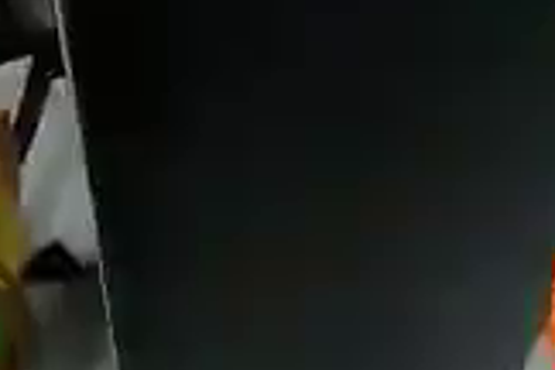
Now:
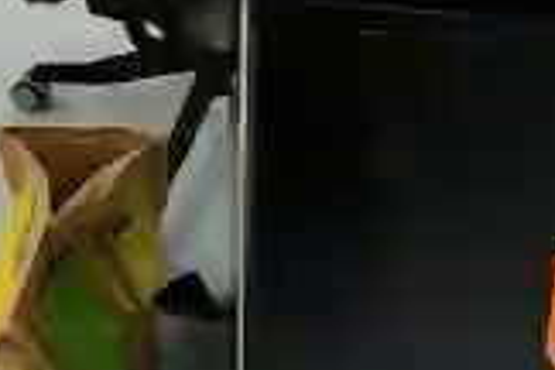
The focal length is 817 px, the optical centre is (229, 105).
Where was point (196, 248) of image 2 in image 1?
[56, 221]
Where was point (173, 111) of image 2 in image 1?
[14, 95]
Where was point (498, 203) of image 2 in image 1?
[288, 76]
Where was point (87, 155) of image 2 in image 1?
out of view
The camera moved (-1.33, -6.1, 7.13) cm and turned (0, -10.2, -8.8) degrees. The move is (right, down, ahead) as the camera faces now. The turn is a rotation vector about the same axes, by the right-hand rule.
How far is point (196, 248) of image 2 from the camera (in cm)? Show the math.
Match in image 1: (56, 221)
Lens distortion: small
Corrected for the turn = (56, 221) rotated by (0, 10.2, 8.8) degrees = (188, 202)
Shift in y = 202 - 248 = -46 px
Pixels from centre = 202 - 105 = 97 px
Depth = (focal length * move down - pixels from centre * move ahead) / shift = (817 * (-6.1) - 97 * 7.13) / (-46) = (-4983.7 - 691.61) / (-46) = -5675.31 / (-46) = 123.4 cm
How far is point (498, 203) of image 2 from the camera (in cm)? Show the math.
Match in image 1: (288, 76)
Lens distortion: small
Corrected for the turn = (288, 76) rotated by (0, 10.2, 8.8) degrees = (441, 96)
Shift in y = 96 - 203 = -107 px
Pixels from centre = 96 - 105 = -9 px
Depth = (focal length * move down - pixels from centre * move ahead) / shift = (817 * (-6.1) - (-9) * 7.13) / (-107) = (-4983.7 - (-64.17)) / (-107) = -4919.53 / (-107) = 46.0 cm
